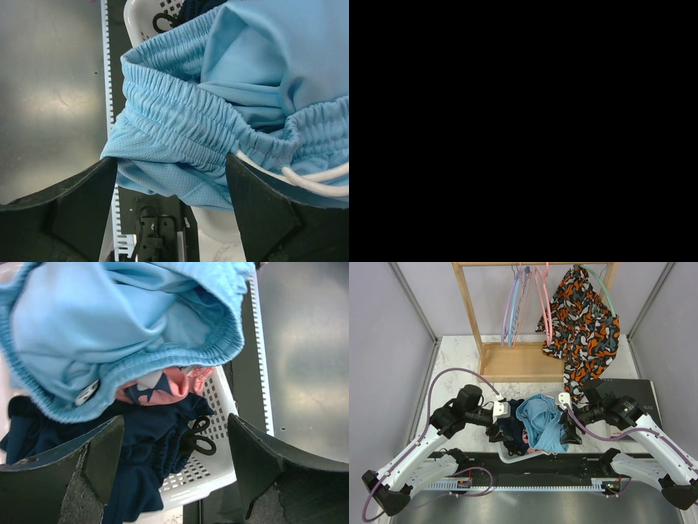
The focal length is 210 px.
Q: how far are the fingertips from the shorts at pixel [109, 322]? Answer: 8 centimeters.
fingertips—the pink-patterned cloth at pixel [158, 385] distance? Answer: 7 centimeters.
